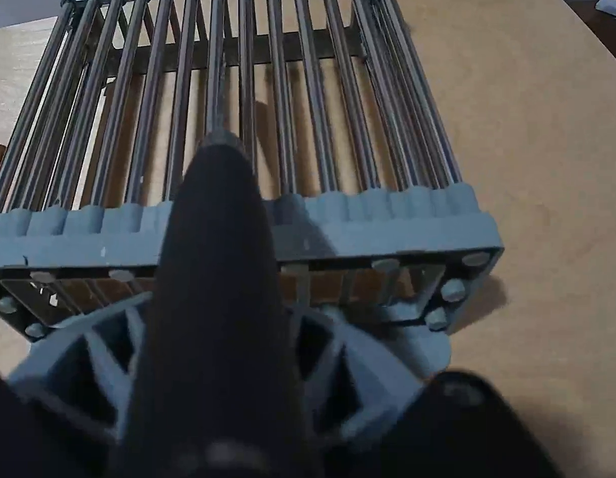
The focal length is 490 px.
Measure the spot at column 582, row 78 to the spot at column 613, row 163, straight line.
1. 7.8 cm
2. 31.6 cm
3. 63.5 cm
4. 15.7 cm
1
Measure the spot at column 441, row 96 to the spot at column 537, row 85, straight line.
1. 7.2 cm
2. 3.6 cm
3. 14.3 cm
1
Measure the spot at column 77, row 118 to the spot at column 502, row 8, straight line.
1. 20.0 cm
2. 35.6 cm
2
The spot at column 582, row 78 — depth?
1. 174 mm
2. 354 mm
2
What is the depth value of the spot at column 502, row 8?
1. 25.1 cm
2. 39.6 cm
2
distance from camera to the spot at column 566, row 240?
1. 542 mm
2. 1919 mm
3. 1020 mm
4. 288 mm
4
